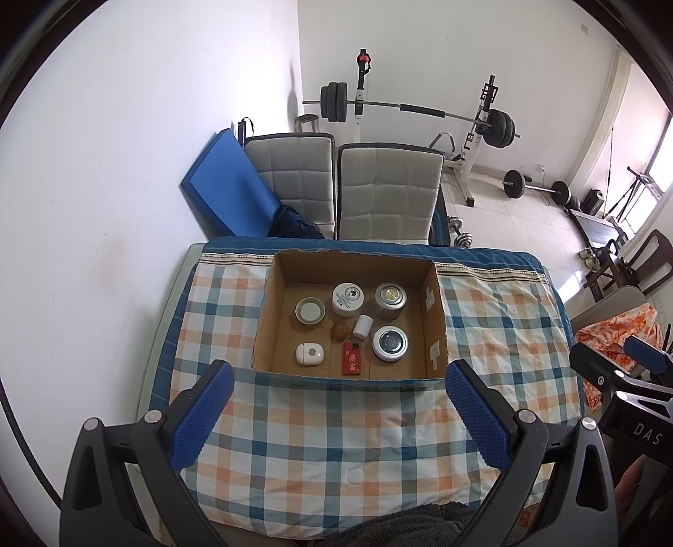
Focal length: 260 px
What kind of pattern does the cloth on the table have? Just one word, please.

Plaid

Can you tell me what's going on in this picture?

Dark gripper arms with blue pads are positioned around an open box of small items on a cloth-covered table, with chairs and weightlifting gear in the room behind.

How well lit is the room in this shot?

The room is brightly lit, with daylight coming in on the right side.

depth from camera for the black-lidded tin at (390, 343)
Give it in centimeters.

50.6

